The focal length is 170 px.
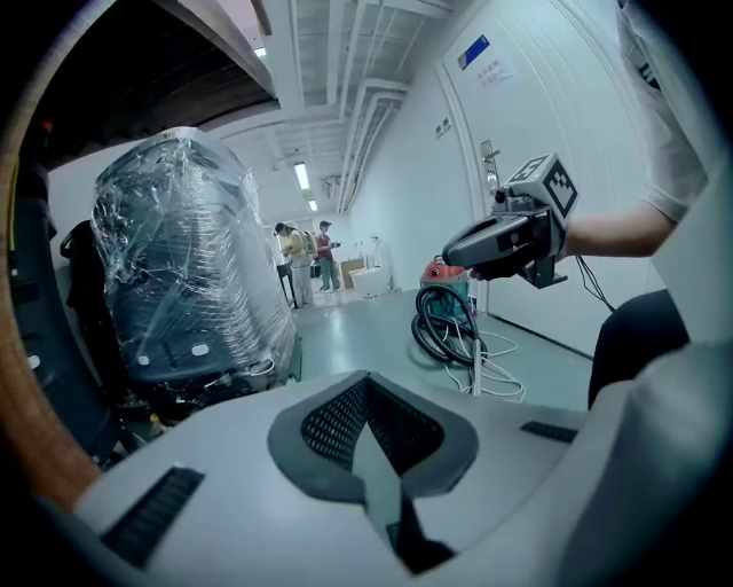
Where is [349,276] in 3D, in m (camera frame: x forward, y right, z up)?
(4.097, -0.422, 0.315)

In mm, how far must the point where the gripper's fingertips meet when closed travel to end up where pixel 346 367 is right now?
871

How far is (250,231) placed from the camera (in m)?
0.560

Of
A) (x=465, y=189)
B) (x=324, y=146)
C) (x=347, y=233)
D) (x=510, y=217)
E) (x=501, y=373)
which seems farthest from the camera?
(x=347, y=233)

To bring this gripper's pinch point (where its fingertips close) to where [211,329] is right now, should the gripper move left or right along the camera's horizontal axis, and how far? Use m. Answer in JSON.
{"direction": "left", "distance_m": 0.453}

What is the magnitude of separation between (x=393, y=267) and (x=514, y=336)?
243.3cm

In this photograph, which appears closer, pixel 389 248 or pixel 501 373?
pixel 501 373

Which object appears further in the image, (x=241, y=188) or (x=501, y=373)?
(x=501, y=373)

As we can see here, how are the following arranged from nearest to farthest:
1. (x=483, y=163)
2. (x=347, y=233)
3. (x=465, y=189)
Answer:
(x=483, y=163) → (x=465, y=189) → (x=347, y=233)

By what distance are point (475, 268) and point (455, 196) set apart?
136.6 centimetres

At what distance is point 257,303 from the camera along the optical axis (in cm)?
53.6

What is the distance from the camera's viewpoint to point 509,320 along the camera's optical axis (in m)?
0.969

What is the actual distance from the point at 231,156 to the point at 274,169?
3251mm

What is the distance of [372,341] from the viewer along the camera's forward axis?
1.137 meters

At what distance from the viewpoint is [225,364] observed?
0.416 m

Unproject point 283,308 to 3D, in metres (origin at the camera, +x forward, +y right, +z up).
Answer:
(0.796, -0.412, -0.093)

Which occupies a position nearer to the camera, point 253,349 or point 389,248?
point 253,349

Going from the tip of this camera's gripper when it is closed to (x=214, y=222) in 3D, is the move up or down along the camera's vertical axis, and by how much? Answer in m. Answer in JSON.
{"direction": "up", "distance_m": 0.243}

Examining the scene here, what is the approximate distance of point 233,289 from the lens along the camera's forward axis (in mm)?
432

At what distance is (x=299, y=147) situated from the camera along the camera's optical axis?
2549 millimetres

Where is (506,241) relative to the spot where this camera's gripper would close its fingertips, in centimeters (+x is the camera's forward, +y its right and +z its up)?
(4.6, 14.4, 10.7)

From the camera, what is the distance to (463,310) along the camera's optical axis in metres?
0.933

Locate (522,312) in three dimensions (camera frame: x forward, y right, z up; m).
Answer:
(0.854, 0.957, -0.138)

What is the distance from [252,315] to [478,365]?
876mm

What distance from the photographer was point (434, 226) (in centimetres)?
162.4

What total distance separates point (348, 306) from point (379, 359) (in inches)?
44.29

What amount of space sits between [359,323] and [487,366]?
1.014 meters
